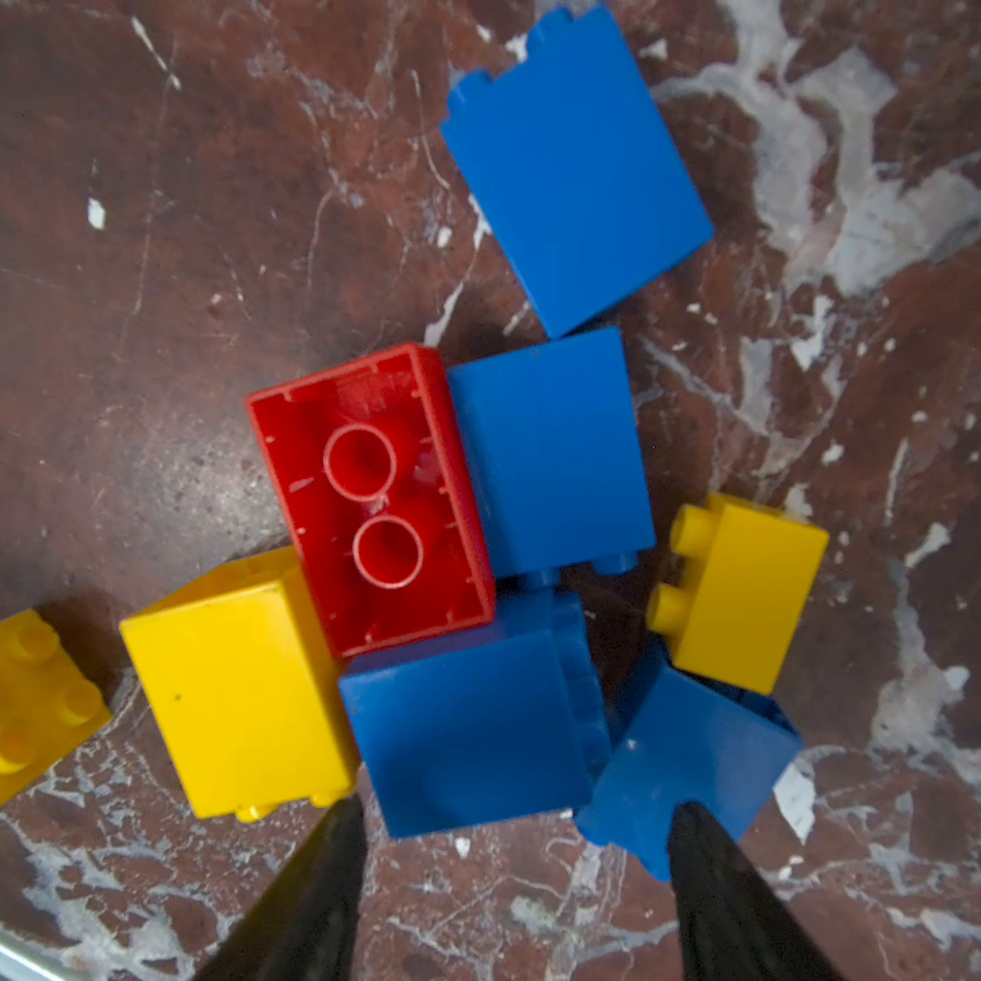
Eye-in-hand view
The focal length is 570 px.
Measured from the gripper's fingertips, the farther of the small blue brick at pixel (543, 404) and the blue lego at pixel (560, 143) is the blue lego.
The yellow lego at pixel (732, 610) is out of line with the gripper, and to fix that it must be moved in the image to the left.
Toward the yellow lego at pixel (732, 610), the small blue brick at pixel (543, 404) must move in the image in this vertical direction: down.
